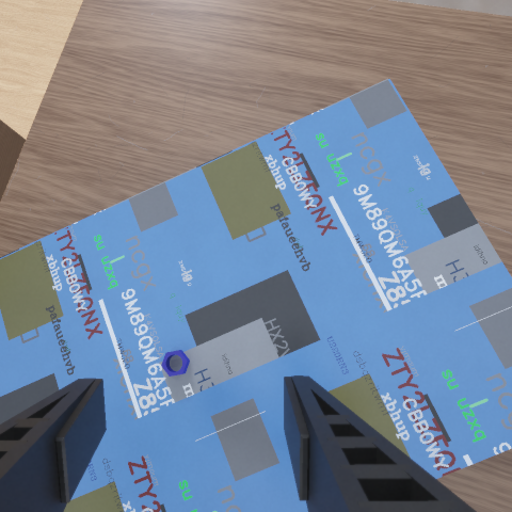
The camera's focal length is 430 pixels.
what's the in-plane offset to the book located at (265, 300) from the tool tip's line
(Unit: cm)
right 2.4, then up 0.8
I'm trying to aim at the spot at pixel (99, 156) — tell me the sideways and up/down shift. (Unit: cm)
left 6.5, then up 7.2
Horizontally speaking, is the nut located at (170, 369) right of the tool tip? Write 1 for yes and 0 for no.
0
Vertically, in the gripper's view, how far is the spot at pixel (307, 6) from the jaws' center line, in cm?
up 15.6
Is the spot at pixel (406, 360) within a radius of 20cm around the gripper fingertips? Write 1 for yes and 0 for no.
1
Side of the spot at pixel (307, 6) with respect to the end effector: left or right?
right
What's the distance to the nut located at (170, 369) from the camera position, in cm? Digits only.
17.5
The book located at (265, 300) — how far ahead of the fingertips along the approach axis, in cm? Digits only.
7.1
